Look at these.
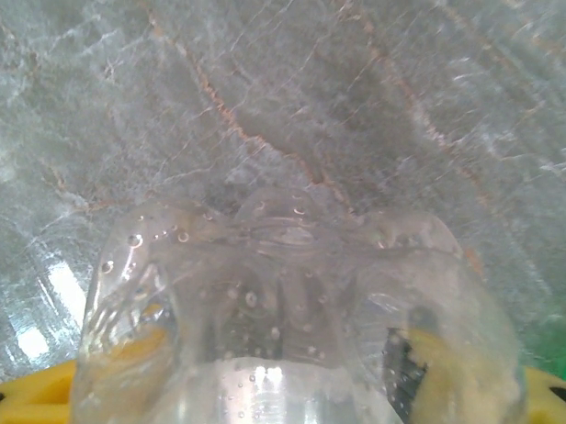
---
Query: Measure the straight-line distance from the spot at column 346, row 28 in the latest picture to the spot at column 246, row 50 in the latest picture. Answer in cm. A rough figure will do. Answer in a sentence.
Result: The spot at column 246, row 50 in the latest picture lies at a distance from the spot at column 346, row 28 in the latest picture of about 4 centimeters.
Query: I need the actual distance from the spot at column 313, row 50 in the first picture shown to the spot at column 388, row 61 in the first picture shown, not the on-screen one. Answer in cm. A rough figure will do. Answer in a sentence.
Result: The actual distance between the spot at column 313, row 50 in the first picture shown and the spot at column 388, row 61 in the first picture shown is close to 3 centimeters.
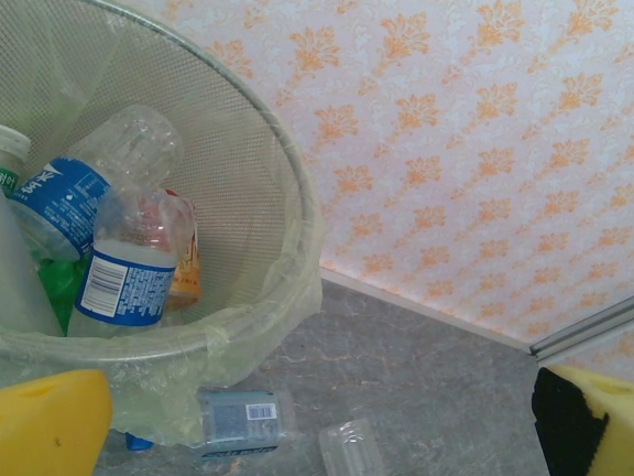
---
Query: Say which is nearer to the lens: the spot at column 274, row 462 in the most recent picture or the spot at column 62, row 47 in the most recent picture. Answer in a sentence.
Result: Looking at the spot at column 274, row 462 in the most recent picture and the spot at column 62, row 47 in the most recent picture, the camera sits closer to the spot at column 62, row 47 in the most recent picture.
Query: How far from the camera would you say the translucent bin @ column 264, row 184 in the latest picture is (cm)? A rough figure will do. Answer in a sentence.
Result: The translucent bin @ column 264, row 184 in the latest picture lies at roughly 34 centimeters from the camera.
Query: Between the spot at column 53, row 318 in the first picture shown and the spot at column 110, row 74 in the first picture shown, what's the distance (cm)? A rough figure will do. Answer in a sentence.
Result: Taking depth into account, the spot at column 53, row 318 in the first picture shown and the spot at column 110, row 74 in the first picture shown are 9 centimeters apart.
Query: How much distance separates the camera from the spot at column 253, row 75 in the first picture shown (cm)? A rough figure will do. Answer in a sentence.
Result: From where the picture was taken, the spot at column 253, row 75 in the first picture shown is about 13 centimeters away.
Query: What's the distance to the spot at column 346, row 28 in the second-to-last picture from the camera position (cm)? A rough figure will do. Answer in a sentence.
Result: The spot at column 346, row 28 in the second-to-last picture appears at a camera distance of 14 centimeters.
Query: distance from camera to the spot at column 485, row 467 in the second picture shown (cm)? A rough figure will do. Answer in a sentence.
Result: The depth of the spot at column 485, row 467 in the second picture shown is 64 centimeters.
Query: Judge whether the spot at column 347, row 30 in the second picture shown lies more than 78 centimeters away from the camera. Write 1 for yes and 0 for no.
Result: 0
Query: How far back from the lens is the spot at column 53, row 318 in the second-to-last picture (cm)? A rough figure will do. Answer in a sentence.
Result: The depth at the spot at column 53, row 318 in the second-to-last picture is 12 centimeters.
